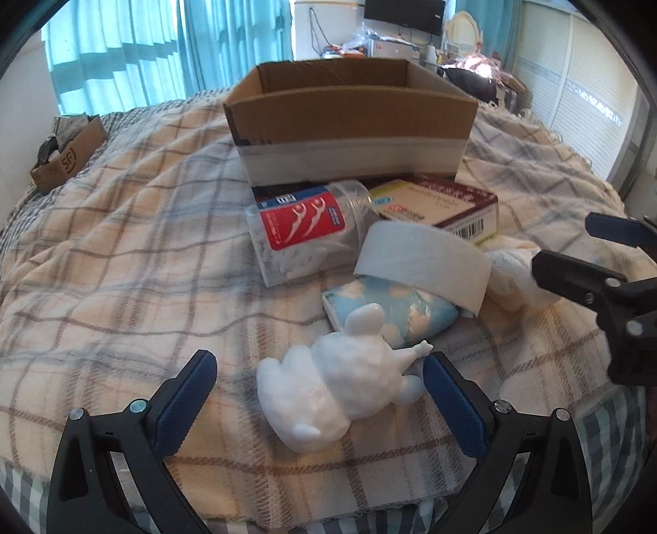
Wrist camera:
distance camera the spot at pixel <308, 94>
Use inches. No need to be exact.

6 inches.

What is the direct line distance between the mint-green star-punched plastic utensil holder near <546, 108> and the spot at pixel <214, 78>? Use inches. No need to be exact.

Not in the image.

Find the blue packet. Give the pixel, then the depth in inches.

<407, 316>, 5 inches

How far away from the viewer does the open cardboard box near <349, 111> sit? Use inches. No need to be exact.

6 inches.

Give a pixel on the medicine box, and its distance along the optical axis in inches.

<444, 203>, 6 inches

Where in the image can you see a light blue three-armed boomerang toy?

Not in the image.

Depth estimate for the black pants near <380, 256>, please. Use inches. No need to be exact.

Not in frame.

